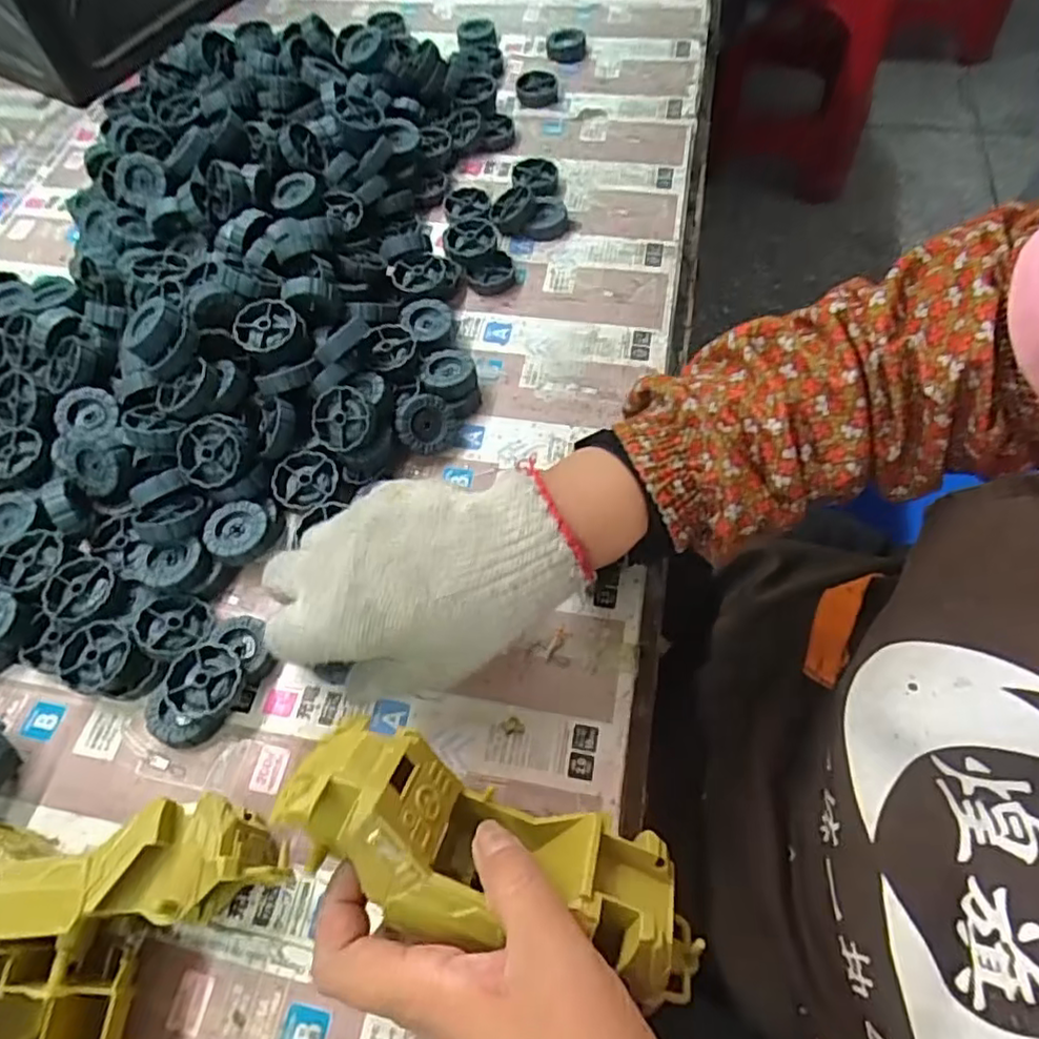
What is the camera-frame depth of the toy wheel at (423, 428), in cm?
43.4
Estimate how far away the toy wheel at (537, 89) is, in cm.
57.6
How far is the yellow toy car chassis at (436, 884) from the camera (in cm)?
27.0
